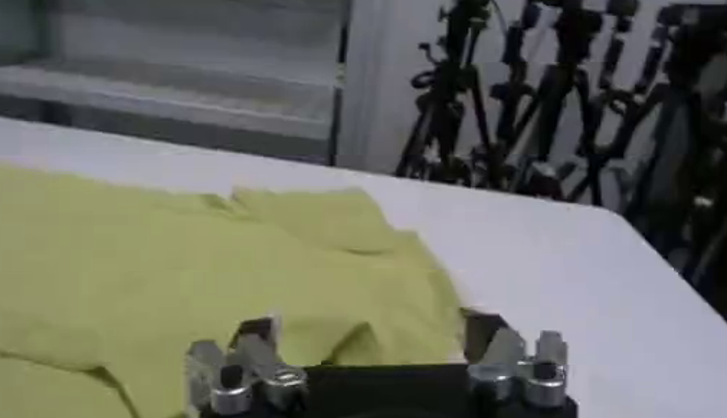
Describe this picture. A yellow-green piece of fabric, which looks like a garment, lies on a white table in front of a gripper, with black tripods and a shelf or cabinet in the background.
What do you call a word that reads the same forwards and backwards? A palindrome
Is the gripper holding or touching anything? Its jaws are open at the edge of the yellow-green fabric, and it doesn't appear to be gripping anything.
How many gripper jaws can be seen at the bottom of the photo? Two jaws
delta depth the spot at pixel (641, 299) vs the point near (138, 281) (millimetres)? 75mm
